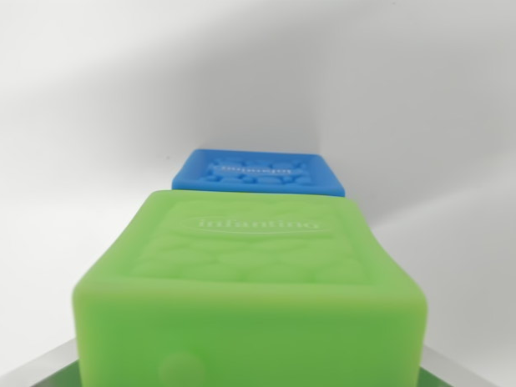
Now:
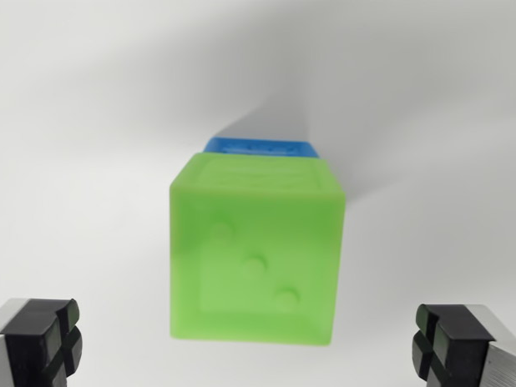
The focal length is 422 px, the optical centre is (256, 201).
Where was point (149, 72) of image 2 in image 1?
[112, 66]
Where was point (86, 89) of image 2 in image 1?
[30, 88]
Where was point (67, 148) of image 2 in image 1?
[8, 165]
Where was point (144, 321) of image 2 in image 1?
hidden
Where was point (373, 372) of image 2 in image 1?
out of view
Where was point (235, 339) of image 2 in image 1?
out of view
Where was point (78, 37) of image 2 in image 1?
[17, 21]
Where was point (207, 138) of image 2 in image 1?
[189, 150]
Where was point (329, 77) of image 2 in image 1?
[347, 70]
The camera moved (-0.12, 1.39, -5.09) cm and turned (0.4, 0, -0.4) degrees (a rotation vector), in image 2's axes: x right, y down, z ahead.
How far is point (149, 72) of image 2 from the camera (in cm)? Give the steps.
In image 1: (112, 66)
Lens distortion: small
With the camera's turn undone = (112, 66) rotated by (-0.4, 0, 0.4) degrees = (113, 68)
Shift in x = 113 − 149 = -36 px
Pixels from centre = 113 − 256 = -143 px
Depth = (focal length × move right − pixels from centre × move ahead) ÷ shift = (422 × (-0.12) − (-143) × (-5.09)) ÷ (-36) = (-50.64 − 727.87) ÷ (-36) = -778.51 ÷ (-36) = 21.6 cm
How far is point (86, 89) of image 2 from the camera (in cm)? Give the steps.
In image 1: (30, 88)
Lens distortion: small
With the camera's turn undone = (30, 88) rotated by (-0.4, 0, 0.4) degrees = (31, 90)
Shift in x = 31 − 86 = -55 px
Pixels from centre = 31 − 256 = -225 px
Depth = (focal length × move right − pixels from centre × move ahead) ÷ shift = (422 × (-0.12) − (-225) × (-5.09)) ÷ (-55) = (-50.64 − 1145.25) ÷ (-55) = -1195.89 ÷ (-55) = 21.7 cm
